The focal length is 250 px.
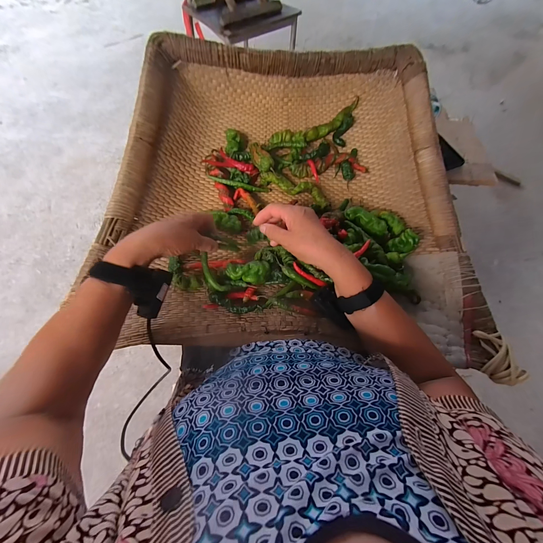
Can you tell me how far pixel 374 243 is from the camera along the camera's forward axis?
0.416m

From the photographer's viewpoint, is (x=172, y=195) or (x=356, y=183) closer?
(x=172, y=195)

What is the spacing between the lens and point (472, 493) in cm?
16.8

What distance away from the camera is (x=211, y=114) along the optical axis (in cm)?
58.1

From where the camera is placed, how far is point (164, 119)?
0.499 m

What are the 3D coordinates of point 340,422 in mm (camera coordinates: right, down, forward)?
(58, 128, 209)

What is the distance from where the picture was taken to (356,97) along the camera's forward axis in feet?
1.903

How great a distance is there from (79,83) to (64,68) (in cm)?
22.4

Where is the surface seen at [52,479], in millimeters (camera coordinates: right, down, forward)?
(-168, 160, 190)

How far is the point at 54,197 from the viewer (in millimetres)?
1087

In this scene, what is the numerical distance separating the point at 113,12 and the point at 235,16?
156.9cm

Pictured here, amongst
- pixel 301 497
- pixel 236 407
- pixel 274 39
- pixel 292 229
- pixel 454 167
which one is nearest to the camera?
pixel 301 497

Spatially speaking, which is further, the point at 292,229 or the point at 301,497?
the point at 292,229

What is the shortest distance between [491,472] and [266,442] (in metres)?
0.161

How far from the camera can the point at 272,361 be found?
288 millimetres

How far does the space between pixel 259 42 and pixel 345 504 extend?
5.543 feet

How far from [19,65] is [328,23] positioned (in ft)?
6.664

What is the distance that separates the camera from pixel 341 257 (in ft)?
1.052

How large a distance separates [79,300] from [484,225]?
4.999 feet

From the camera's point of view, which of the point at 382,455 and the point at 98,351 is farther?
the point at 98,351

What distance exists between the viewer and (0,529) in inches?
6.04

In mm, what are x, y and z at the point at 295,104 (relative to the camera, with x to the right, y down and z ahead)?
(57, -398, 591)

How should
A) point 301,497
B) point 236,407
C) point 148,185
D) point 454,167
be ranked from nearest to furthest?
point 301,497 → point 236,407 → point 148,185 → point 454,167
